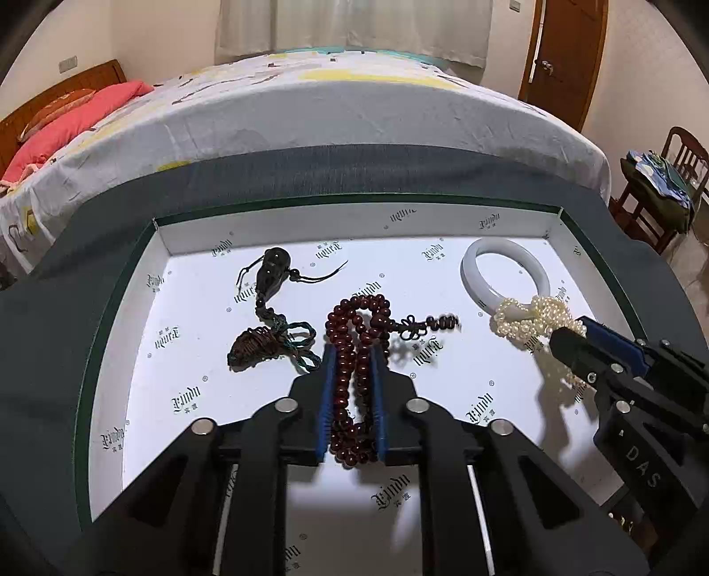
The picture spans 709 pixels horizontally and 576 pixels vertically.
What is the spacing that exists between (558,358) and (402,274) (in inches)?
4.19

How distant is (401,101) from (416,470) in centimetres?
38.7

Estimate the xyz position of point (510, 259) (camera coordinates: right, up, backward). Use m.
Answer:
(0.116, 0.020, -0.181)

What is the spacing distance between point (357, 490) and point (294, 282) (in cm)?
11.7

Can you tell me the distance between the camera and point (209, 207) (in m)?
0.156

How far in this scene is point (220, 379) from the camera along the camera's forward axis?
11.9 centimetres

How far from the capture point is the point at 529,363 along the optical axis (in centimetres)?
12.9

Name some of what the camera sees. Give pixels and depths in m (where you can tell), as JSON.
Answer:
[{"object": "brown panelled wooden door", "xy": [563, 58]}, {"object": "shallow white-lined tray", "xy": [354, 217], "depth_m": 0.173}, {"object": "wide bed", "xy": [354, 115], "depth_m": 0.311}, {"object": "wooden chair", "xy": [645, 216]}]

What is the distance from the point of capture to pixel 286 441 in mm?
64

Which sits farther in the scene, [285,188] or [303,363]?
[285,188]

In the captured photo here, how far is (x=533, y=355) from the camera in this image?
0.133 m

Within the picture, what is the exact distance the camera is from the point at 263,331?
12.8 centimetres

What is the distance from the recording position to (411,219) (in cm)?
17.9

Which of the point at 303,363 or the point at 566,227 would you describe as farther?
the point at 566,227

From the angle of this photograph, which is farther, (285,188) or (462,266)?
(285,188)

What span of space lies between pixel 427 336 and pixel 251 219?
0.128m

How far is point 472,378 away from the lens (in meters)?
0.125

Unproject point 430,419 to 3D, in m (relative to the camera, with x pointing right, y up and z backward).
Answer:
(0.021, -0.038, -0.069)
